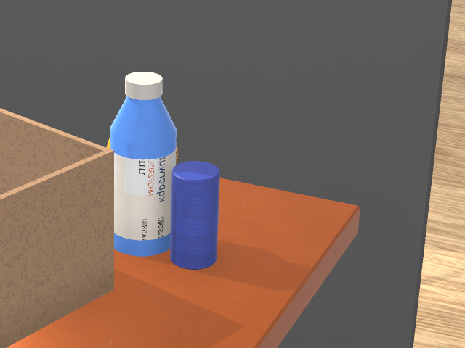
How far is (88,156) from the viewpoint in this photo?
100.4 cm

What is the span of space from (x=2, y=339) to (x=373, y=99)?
0.602 metres

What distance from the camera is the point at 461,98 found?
3267mm

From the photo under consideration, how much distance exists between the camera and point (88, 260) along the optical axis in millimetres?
1005

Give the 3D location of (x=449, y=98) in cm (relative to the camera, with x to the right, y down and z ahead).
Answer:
(53.8, -18.8, 326.9)

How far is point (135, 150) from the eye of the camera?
105.4 cm

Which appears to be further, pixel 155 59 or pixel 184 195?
pixel 155 59

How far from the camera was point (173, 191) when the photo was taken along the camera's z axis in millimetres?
1058

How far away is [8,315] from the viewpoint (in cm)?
95.0

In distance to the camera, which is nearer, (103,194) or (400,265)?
(103,194)

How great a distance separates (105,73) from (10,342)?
624 millimetres

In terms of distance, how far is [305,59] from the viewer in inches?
56.48

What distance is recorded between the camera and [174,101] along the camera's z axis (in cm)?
151.7

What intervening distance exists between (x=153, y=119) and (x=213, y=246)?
0.382ft

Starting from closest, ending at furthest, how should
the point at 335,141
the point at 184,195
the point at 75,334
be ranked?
the point at 75,334, the point at 184,195, the point at 335,141

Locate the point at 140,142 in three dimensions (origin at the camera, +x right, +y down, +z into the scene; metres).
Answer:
(-0.073, -0.025, 1.051)

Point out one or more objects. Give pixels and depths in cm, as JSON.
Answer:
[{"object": "cylinder", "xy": [195, 214], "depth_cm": 105.4}]

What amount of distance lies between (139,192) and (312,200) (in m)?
0.201
